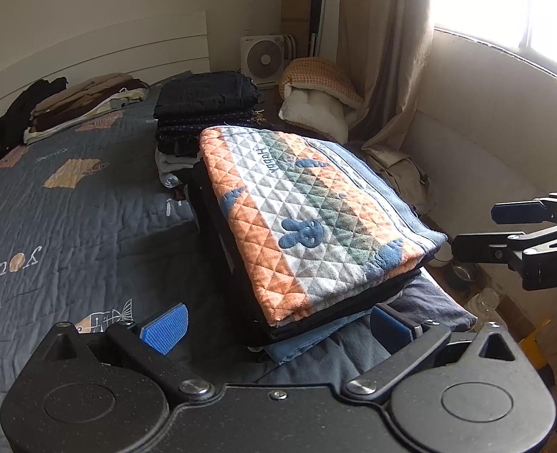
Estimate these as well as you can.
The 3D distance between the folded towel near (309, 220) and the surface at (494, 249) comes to 22.8 cm.
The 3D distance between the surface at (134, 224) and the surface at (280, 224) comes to 37.1 cm.
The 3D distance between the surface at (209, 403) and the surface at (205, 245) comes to 45.3 cm.
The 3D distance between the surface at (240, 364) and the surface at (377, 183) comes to 31.1 cm.
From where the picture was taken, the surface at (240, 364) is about 33.9 cm away.
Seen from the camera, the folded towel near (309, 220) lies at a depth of 33.3 cm.
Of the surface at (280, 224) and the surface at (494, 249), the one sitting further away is the surface at (280, 224).
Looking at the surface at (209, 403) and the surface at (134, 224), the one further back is the surface at (134, 224).
